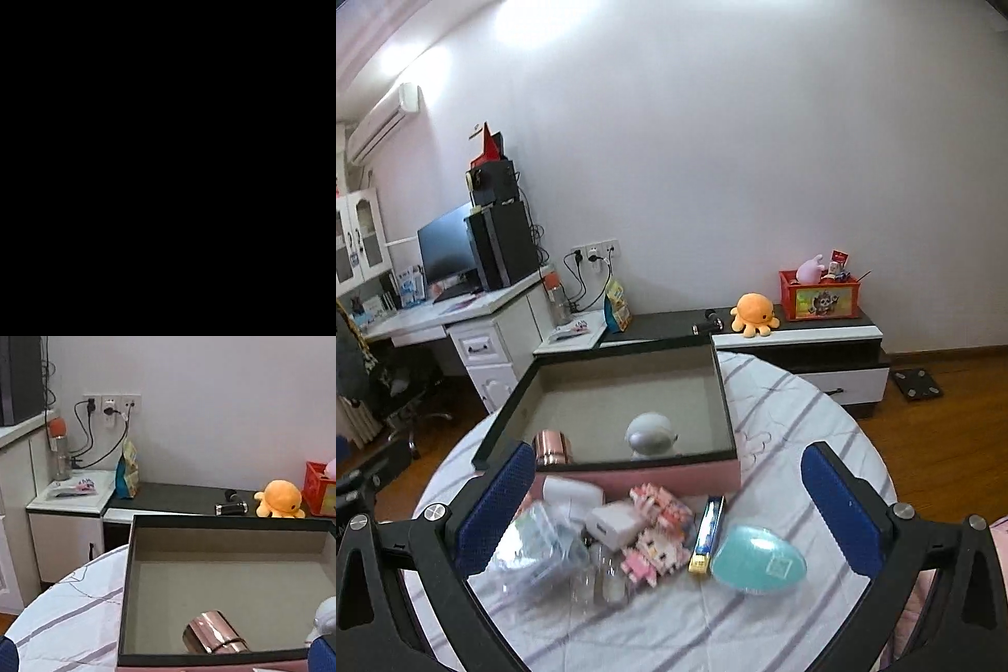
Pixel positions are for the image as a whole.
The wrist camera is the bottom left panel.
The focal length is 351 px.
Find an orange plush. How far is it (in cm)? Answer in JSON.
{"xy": [277, 498], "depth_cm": 121.7}
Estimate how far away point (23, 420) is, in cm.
122.3
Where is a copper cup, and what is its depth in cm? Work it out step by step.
Pixel: (213, 633)
Opposite edges: (183, 633), (236, 632)
Span in pixels = sqrt((236 - 183)^2 + (633 - 632)^2) = 53 px
True span ≈ 4.7 cm
Distance = focal length * true span / span in pixels = 351 * 4.7 / 53 = 31.1 cm
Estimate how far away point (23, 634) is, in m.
0.337
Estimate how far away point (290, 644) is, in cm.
33.0
